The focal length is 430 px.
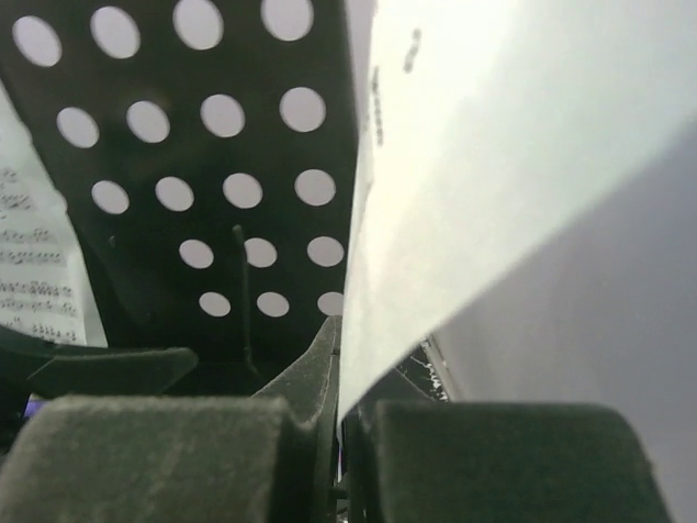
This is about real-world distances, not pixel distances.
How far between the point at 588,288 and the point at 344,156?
24.8cm

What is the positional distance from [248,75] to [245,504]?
213 millimetres

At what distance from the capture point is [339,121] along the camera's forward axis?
0.216m

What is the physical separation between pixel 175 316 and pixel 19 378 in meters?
0.100

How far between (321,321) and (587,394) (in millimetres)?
273

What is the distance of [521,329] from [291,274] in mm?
335

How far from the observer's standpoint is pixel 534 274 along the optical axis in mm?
440

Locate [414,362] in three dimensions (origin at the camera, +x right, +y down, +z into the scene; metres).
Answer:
(0.139, 0.212, 0.907)

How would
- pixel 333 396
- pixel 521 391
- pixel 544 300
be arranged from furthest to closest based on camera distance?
pixel 521 391 → pixel 544 300 → pixel 333 396

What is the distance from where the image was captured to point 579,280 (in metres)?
0.362

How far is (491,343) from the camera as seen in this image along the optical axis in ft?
2.007

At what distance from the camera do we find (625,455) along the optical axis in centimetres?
3.1

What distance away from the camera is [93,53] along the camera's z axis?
211 millimetres

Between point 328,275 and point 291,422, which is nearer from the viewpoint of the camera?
point 291,422

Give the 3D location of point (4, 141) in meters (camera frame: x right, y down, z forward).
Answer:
(-0.194, -0.068, 0.241)

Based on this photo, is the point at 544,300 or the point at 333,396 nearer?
the point at 333,396

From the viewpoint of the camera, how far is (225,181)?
0.245 meters

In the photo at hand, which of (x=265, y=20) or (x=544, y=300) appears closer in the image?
(x=265, y=20)

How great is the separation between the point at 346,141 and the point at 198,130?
79 mm

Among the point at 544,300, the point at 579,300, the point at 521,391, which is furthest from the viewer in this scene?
the point at 521,391

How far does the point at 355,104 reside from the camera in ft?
0.698

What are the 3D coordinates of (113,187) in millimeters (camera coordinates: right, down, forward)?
(-139, -44, 254)

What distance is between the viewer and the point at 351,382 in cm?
8.5
